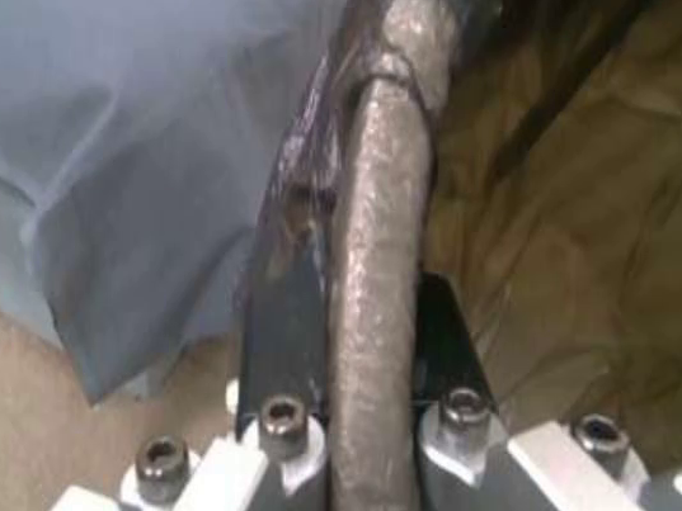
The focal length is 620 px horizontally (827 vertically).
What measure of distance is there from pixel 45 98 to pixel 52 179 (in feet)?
0.122

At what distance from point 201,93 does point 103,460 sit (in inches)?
11.41

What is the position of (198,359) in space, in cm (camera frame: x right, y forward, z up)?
(-14.6, 62.1, -7.9)

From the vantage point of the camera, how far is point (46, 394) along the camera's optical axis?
1.868 ft

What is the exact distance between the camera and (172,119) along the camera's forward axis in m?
0.374

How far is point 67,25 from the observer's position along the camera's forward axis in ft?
1.228

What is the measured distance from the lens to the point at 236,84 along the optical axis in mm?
420

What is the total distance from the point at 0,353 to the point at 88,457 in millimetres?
134

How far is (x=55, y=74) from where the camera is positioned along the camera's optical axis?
355mm

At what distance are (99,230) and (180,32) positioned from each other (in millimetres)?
111

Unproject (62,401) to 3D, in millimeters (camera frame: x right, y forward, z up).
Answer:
(-265, 569, -104)

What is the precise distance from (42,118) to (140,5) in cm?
9.0

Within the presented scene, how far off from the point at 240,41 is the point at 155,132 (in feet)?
0.299

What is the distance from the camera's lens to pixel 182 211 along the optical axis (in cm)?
40.0

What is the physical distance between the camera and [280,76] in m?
0.471

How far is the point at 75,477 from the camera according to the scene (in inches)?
20.79

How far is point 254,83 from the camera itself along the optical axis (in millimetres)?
440

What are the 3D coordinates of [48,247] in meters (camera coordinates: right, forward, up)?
(-0.170, 0.347, 0.003)
